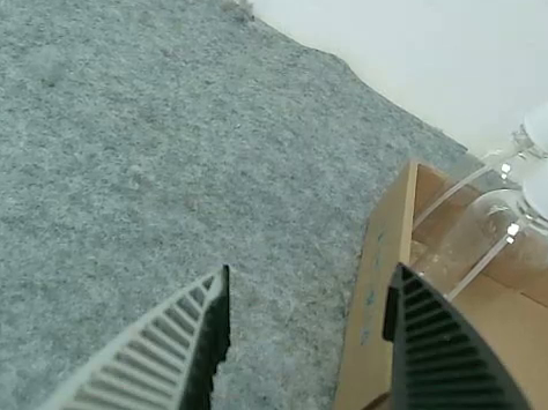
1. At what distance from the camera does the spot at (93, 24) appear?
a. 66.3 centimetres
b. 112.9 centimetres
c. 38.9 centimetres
c
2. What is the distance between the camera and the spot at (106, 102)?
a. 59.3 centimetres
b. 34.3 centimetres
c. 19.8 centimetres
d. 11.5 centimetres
b
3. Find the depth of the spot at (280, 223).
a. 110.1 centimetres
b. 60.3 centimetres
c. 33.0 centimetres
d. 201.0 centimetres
c
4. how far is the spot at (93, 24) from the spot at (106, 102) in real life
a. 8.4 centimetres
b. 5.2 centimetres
a
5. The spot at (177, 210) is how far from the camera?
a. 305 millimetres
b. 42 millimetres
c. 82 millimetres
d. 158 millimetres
a
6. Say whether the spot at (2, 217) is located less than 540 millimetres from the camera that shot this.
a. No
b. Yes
b
